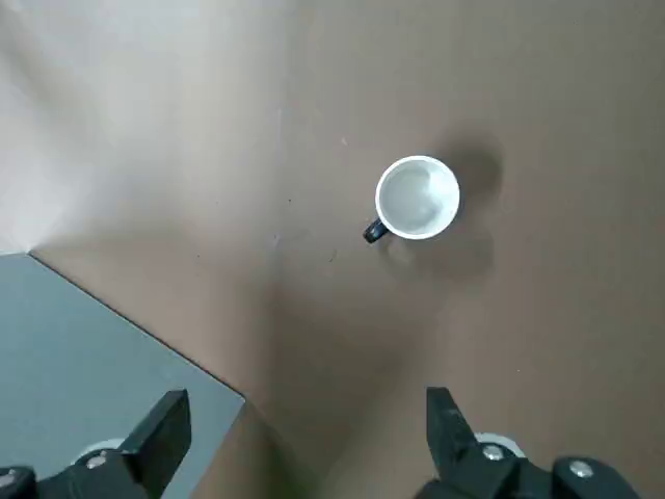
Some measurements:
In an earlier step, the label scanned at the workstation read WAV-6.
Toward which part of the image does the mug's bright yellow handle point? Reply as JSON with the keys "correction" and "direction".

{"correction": "The handle is dark, not bright yellow", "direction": "lower left"}

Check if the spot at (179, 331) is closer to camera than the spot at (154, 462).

no

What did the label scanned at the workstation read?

The scanned label read WAV-6.

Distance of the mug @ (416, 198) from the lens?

about 54.1 cm

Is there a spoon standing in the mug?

No, there isn't.

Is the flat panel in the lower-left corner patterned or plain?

The panel has a plain surface with no pattern.

